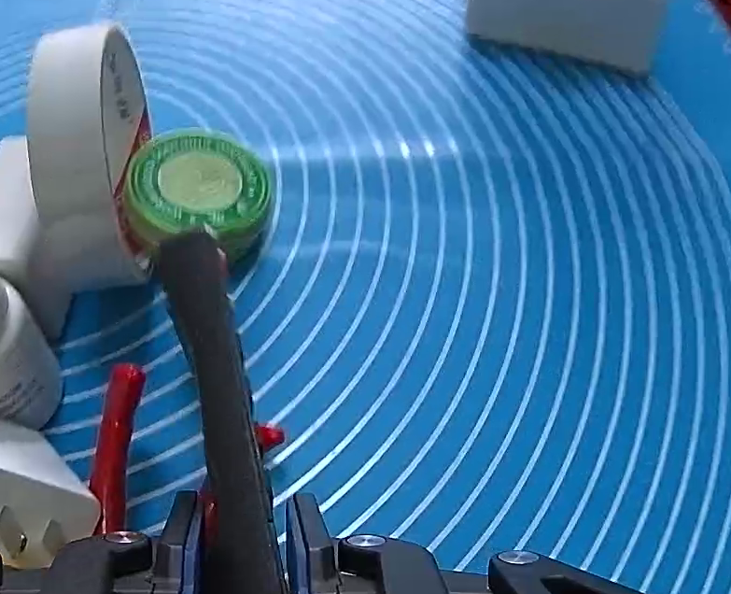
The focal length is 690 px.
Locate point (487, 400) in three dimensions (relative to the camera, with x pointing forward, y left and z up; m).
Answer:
(0.209, -0.037, -0.031)

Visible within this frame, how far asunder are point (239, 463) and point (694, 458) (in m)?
0.15

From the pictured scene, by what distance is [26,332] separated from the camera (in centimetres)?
17.4

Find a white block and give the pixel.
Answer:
(4, 219)

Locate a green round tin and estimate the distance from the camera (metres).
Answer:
[200, 190], 0.220 metres

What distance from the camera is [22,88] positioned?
28.3 cm

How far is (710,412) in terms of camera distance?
0.21 m

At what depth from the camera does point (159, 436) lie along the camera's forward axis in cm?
19.5

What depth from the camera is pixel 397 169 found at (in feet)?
0.85

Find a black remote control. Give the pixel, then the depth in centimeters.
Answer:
(228,405), 13.9 centimeters

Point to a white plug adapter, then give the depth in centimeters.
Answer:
(4,489), 13.6 centimeters

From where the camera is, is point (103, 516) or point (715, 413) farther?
point (715, 413)

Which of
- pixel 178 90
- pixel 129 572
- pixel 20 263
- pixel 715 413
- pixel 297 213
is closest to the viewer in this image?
pixel 129 572

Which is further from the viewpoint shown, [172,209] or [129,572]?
[172,209]

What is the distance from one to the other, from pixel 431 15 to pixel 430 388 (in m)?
0.20

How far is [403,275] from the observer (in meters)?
0.23

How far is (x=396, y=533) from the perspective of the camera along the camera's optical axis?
0.602 ft

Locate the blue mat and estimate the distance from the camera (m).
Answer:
(531, 303), 0.229 m

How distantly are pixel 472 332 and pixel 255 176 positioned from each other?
3.43 inches

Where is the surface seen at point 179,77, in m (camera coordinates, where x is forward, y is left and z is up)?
(0.285, 0.078, 0.097)

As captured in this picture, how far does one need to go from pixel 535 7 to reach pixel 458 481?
0.689 feet

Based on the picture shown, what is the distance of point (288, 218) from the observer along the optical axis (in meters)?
0.24
